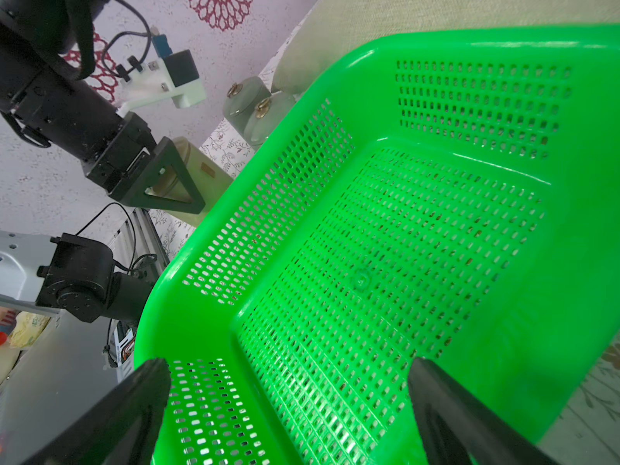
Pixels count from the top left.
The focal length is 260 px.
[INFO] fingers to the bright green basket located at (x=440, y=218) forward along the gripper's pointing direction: 16.2cm.
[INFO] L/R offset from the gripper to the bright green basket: 14.1cm right.
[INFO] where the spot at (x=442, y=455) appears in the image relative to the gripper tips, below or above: Below.
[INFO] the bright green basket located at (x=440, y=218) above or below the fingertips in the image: Above.
